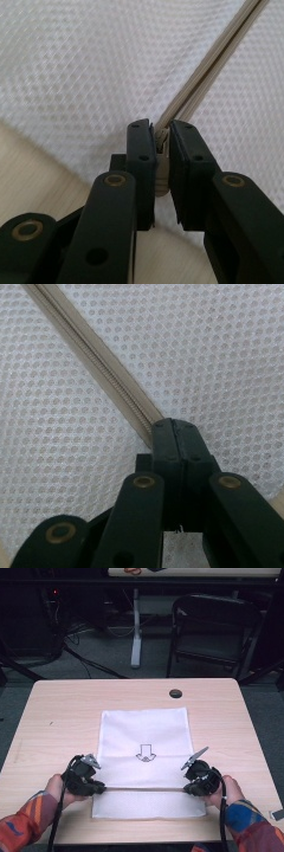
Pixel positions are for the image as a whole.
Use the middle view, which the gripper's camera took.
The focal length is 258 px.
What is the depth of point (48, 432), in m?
0.120
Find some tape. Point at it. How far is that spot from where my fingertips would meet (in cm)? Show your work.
Where the fingertips would meet: at (169, 445), depth ≈ 11.2 cm
Tape: at (95, 355), depth ≈ 12.1 cm
Forward = object depth − fingertip depth = 12.1 − 11.2 = 0.9 cm
Right of the fingertips ≈ -3.5 cm
Down from the fingertips ≈ -4.2 cm
Distance = √(forward² + right² + down²) = √(0.9² + (-3.5)² + (-4.2)²) = 5.5 cm
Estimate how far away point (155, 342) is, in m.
0.120
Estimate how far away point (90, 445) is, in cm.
11.6
